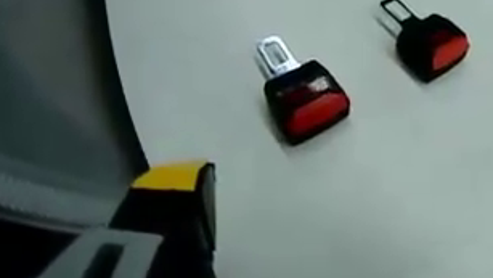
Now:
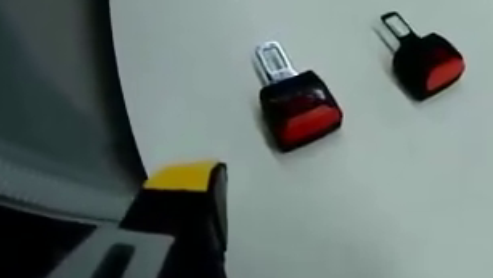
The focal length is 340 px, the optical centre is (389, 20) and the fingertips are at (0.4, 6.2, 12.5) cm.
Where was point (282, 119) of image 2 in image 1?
[288, 111]
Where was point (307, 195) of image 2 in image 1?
[318, 187]
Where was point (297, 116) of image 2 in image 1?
[303, 107]
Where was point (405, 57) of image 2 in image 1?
[408, 40]
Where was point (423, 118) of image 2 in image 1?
[430, 100]
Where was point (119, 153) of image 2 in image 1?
[126, 161]
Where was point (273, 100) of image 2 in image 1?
[279, 93]
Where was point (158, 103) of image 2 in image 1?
[162, 107]
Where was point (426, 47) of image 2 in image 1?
[428, 28]
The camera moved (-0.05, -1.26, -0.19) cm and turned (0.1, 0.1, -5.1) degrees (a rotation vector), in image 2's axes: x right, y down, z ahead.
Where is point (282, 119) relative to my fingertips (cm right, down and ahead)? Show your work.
In image 1: (288, 111)
Lens distortion: too large to triangulate
Estimated depth ≈ 20.9 cm
Right of the camera ≈ -7.1 cm
Down from the camera ≈ 6.6 cm
From the fingertips = (right, down, depth) - fingertips = (-7.1, 6.6, 20.9) - (0.4, 6.2, 12.5) = (-7.5, 0.4, 8.4) cm
Would the fingertips close on that exact spot? no
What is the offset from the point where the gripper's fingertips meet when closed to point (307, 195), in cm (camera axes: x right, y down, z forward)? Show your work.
In image 1: (318, 187)
Lens distortion: too large to triangulate
Estimated depth ≈ 20.0 cm
Right of the camera ≈ -5.5 cm
Down from the camera ≈ 11.7 cm
From the fingertips = (right, down, depth) - fingertips = (-5.5, 11.7, 20.0) - (0.4, 6.2, 12.5) = (-5.9, 5.5, 7.5) cm
Would the fingertips close on that exact spot? no
